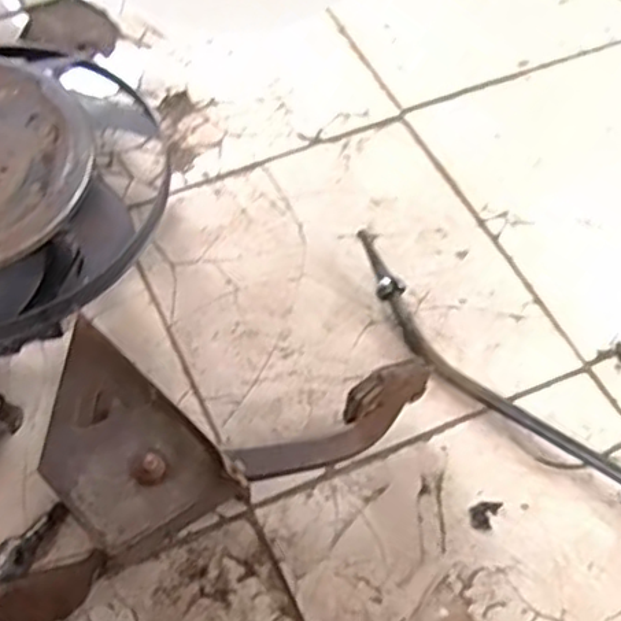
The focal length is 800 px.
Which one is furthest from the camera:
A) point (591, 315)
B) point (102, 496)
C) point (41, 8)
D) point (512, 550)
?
point (41, 8)

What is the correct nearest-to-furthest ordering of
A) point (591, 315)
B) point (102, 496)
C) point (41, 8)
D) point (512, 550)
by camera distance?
1. point (102, 496)
2. point (512, 550)
3. point (591, 315)
4. point (41, 8)

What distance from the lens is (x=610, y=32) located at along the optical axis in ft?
3.722

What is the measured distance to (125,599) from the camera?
718 mm

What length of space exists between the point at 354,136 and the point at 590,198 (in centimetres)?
28.8

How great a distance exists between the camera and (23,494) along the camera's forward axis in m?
0.761

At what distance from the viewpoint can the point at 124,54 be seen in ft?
3.445

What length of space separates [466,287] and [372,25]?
403mm

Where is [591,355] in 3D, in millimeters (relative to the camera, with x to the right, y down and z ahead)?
(295, 49, 902)

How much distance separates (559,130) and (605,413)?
0.373 metres

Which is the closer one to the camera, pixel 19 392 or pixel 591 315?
pixel 19 392

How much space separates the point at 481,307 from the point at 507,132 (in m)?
0.256

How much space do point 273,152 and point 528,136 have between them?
1.039 ft

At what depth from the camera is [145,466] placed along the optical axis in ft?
2.291

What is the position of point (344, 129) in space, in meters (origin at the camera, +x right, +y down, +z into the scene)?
(0.040, -0.227, 1.021)

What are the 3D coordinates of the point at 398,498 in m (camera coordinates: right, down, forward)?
(0.084, 0.185, 0.804)

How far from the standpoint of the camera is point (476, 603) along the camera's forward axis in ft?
2.495

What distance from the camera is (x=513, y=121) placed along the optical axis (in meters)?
1.050

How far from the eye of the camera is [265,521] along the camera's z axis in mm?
776

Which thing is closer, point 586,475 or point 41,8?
point 586,475

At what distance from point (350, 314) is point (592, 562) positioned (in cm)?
33.8

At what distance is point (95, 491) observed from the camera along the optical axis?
2.305 ft

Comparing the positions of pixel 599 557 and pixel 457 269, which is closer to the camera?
pixel 599 557
